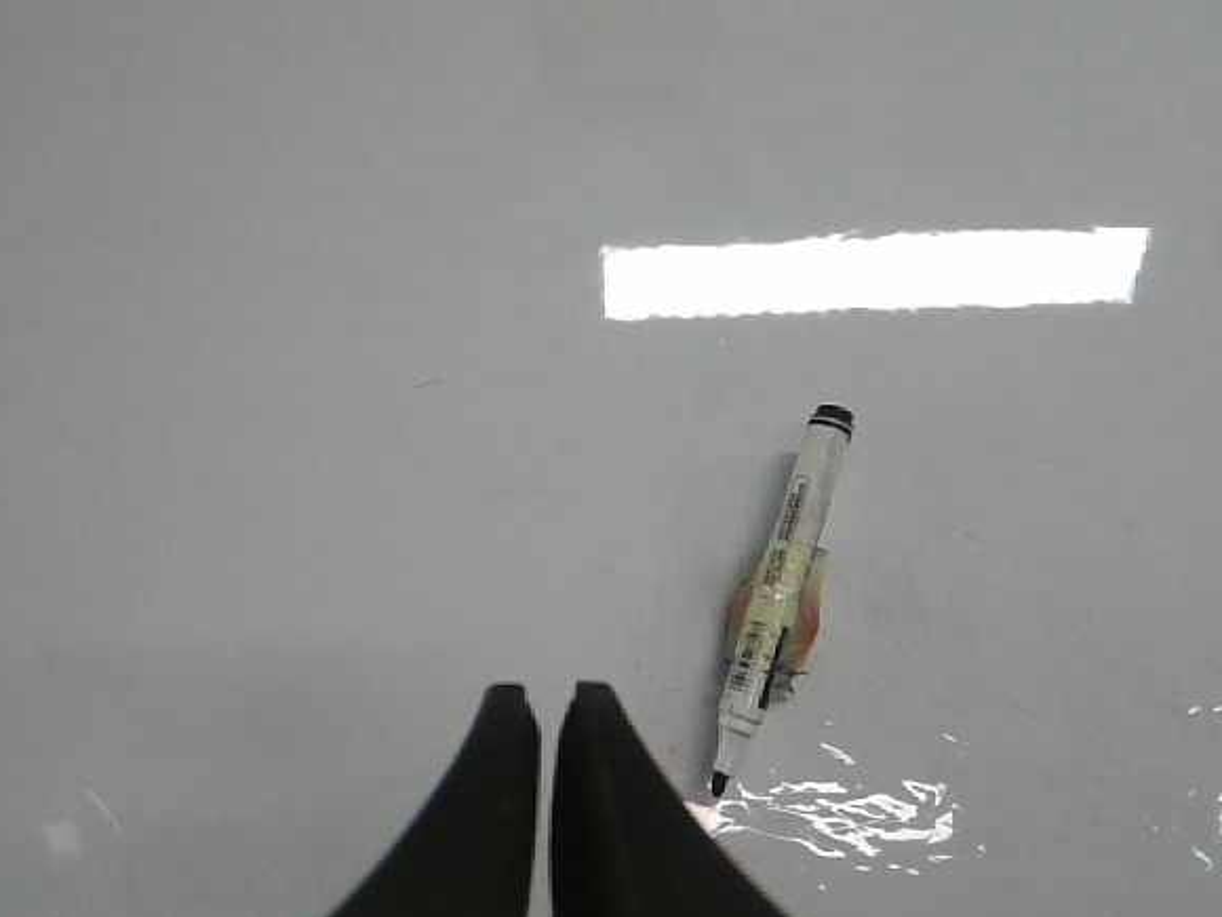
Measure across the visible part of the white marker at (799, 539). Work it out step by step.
Actual span ≈ 12.0 cm
Edges: (746, 740), (835, 406)
Apparent span = √((835 - 746)² + (740 - 406)²) = 346 px
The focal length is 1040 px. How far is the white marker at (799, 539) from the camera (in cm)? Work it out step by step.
Distance from the camera = focal length × actual span / apparent span = 1040 × 12.0 / 346 = 36.1 cm
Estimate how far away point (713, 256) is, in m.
0.404
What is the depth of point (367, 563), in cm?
37.5
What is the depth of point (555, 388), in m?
0.391
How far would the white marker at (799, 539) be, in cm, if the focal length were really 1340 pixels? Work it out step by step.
Distance from the camera = focal length × actual span / apparent span = 1340 × 12.0 / 346 = 46.5 cm
